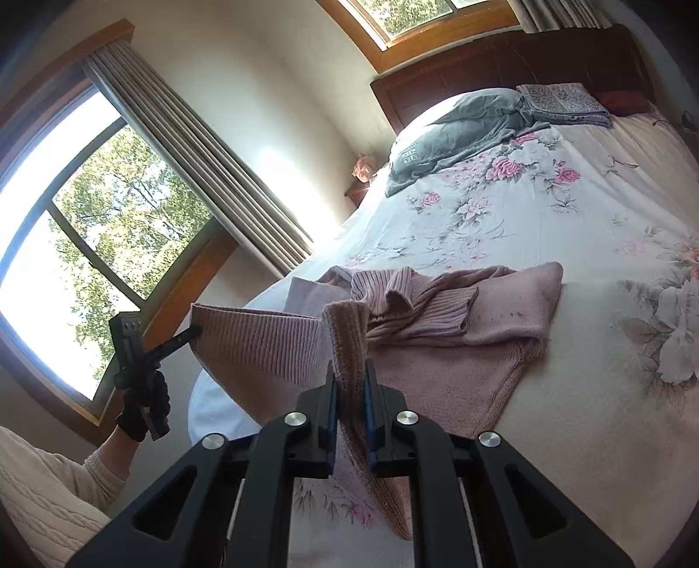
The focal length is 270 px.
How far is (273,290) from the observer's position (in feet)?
2.877

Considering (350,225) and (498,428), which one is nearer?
(498,428)

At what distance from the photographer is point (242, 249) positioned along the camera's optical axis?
1409mm

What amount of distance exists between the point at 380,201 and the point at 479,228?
1.776ft

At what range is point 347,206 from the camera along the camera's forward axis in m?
2.020

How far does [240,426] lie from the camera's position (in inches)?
17.60

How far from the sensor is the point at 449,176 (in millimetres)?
940

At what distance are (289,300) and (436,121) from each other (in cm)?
109.5

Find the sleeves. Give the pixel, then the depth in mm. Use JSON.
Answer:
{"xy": [419, 301], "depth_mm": 351}

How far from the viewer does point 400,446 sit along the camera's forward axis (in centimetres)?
7.2

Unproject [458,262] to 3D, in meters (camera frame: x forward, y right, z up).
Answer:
(0.591, 0.257, 0.084)

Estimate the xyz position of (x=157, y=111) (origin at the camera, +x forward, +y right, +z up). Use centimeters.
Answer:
(85.4, -99.5, 96.9)

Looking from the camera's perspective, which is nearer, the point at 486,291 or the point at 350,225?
the point at 486,291

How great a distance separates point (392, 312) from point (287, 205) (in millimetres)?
1448

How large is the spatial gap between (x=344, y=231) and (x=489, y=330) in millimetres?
933

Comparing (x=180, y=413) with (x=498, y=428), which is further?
(x=180, y=413)

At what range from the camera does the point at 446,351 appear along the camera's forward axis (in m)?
0.285

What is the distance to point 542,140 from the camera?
64.7cm
